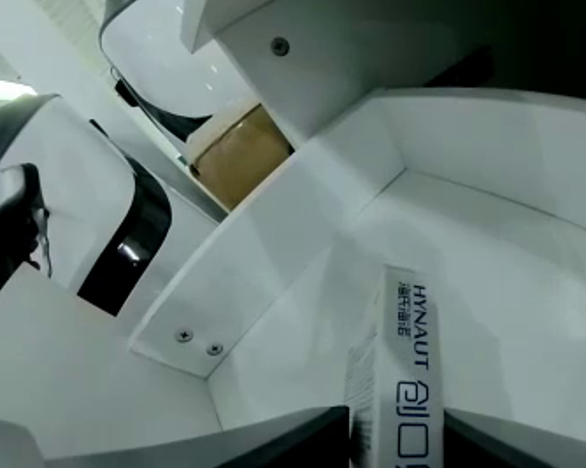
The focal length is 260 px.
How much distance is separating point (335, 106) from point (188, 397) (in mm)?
271

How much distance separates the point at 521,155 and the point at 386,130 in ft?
0.402

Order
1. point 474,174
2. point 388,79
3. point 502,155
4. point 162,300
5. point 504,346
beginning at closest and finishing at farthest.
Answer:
point 504,346 → point 502,155 → point 474,174 → point 162,300 → point 388,79

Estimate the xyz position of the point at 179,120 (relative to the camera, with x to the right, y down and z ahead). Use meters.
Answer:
(-0.255, -0.248, 0.592)

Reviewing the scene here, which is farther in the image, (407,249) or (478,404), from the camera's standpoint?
(407,249)

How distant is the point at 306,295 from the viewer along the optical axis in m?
0.220

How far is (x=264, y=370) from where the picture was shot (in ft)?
0.654

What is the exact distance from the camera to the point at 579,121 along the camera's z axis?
73mm

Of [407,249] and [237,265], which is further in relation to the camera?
[237,265]

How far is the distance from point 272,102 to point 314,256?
13.3 cm

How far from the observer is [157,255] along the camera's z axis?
605 mm

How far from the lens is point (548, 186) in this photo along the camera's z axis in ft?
0.365

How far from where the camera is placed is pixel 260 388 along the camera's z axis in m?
0.191

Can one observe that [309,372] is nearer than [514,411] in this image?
No

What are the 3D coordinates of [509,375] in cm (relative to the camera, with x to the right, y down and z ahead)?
(10.4, 7.0, 8.8)

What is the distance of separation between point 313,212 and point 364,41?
0.160 metres

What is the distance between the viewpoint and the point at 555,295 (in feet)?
0.307

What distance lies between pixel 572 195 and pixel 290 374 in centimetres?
22.4

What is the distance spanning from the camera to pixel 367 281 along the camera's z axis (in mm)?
188

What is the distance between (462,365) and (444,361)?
0.034ft

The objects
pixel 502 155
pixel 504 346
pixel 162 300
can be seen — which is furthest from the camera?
pixel 162 300

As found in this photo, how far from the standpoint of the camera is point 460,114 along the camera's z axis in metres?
0.141

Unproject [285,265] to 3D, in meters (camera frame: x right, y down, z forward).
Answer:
(-0.007, 0.027, 0.231)
